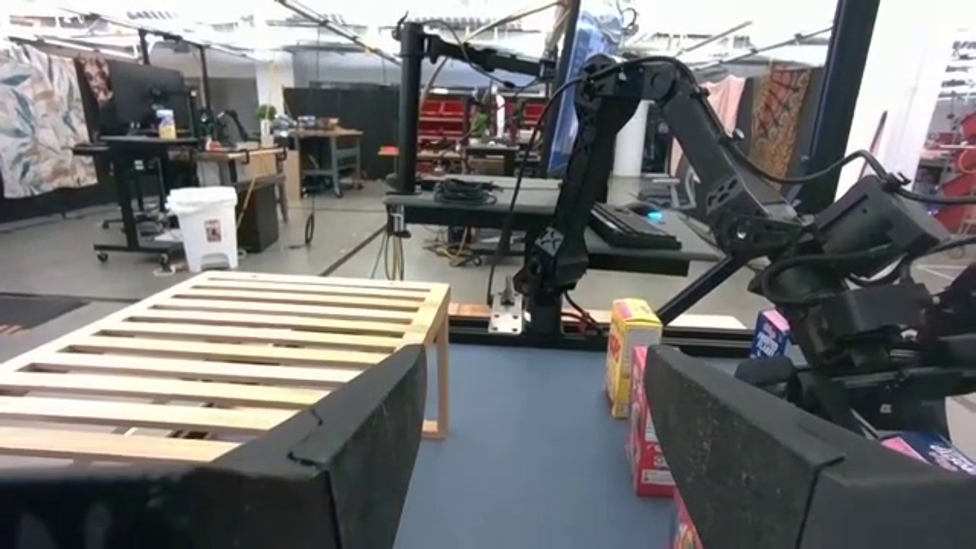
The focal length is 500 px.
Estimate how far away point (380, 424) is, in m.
0.07
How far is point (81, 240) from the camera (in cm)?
436.5
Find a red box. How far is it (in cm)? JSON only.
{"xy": [648, 465], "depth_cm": 44.3}
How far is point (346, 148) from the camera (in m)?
5.75
